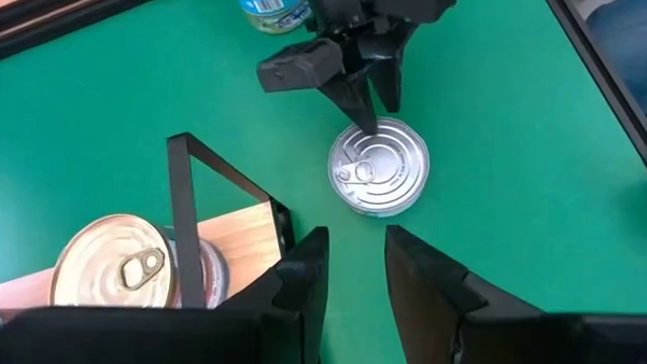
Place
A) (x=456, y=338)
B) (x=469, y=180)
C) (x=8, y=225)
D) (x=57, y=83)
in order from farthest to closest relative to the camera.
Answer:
(x=57, y=83)
(x=8, y=225)
(x=469, y=180)
(x=456, y=338)

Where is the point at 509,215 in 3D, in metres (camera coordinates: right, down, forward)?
(0.160, 0.029, 0.297)

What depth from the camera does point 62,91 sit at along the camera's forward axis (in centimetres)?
45.0

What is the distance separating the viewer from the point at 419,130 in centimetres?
33.4

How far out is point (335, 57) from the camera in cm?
21.7

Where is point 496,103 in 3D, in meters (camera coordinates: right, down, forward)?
(0.163, -0.073, 0.324)

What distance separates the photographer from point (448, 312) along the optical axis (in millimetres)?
63

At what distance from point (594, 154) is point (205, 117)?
15.02 inches

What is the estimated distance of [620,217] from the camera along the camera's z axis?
0.915 ft

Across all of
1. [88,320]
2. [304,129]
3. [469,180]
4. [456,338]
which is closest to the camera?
[88,320]

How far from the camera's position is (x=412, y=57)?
35.6 cm

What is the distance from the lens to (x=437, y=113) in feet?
1.10

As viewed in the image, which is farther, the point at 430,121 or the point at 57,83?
the point at 57,83

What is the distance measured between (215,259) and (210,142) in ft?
0.51

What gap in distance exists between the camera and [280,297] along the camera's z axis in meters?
0.06

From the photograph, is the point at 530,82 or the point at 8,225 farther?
the point at 8,225

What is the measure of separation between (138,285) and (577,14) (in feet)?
1.43

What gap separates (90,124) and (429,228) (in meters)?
0.41

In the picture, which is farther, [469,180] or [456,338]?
[469,180]

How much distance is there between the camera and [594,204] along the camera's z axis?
0.28 metres

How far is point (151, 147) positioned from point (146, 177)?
0.04 metres

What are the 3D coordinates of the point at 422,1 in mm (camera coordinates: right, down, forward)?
(63, -114, 218)

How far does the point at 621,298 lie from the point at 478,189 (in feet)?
0.44
